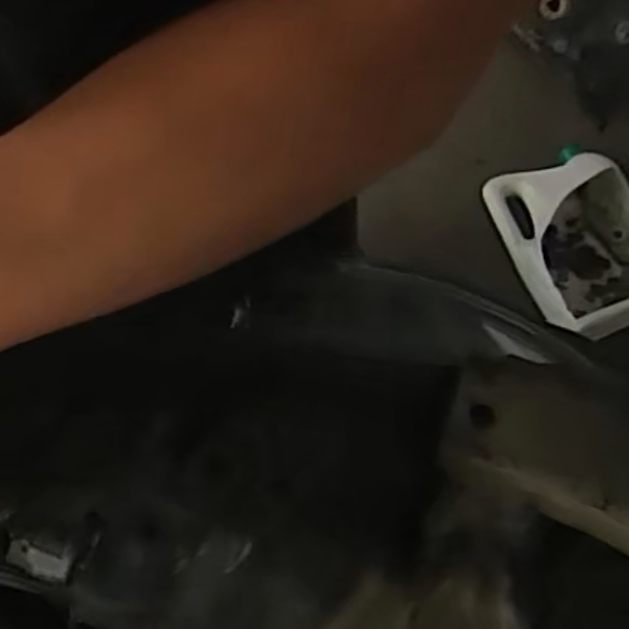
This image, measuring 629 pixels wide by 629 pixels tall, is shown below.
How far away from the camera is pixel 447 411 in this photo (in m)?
0.35

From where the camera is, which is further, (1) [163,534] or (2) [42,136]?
(1) [163,534]

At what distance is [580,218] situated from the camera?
1.34 m

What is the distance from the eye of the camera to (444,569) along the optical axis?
313mm

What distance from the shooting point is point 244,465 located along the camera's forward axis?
320 mm

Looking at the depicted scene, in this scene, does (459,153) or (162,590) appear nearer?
(162,590)

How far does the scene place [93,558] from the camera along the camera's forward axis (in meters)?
0.30

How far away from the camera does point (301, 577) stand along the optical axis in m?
0.30

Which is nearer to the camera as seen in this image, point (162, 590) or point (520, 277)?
point (162, 590)

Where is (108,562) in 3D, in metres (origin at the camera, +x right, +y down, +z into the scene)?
(-0.074, 0.089, 0.302)

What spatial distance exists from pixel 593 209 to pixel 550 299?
19.8 cm

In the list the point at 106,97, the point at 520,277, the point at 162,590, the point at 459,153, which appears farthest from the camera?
the point at 459,153

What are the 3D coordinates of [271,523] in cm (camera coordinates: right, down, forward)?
(-1.6, 7.7, 31.1)

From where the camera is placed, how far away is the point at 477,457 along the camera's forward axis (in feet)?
1.11

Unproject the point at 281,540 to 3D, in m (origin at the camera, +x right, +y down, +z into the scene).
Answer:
(-0.012, 0.083, 0.309)

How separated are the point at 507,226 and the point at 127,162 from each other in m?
1.16

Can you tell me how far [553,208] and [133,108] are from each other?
116.4cm

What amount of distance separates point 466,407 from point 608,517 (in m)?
0.07

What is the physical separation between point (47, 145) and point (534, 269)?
1114mm

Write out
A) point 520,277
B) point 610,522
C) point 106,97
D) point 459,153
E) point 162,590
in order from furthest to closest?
1. point 459,153
2. point 520,277
3. point 610,522
4. point 162,590
5. point 106,97

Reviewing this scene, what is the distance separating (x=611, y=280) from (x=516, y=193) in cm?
20.4

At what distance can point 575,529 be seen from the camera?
0.35m

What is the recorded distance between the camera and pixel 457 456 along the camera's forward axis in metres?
0.34
